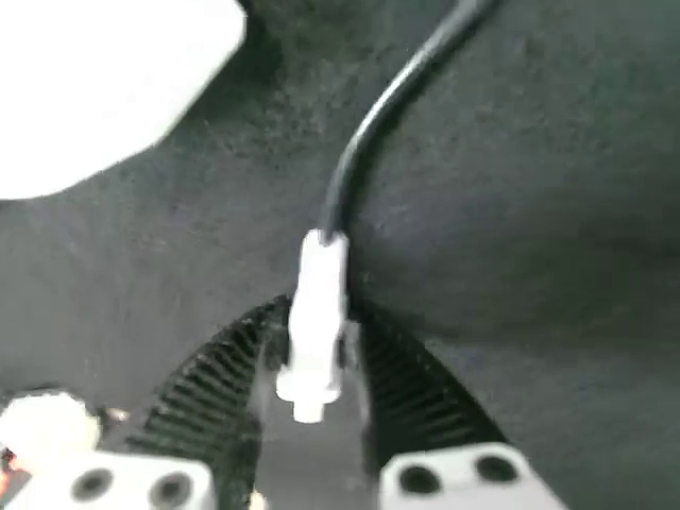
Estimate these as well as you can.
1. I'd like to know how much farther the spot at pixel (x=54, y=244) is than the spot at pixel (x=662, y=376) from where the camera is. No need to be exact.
approx. 1 inch
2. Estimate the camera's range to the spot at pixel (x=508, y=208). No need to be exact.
approx. 4 inches
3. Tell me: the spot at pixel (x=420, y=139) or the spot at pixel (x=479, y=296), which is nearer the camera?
the spot at pixel (x=420, y=139)
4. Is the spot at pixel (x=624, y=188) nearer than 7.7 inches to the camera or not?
yes
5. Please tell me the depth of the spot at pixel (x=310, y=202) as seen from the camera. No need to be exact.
approx. 4 inches
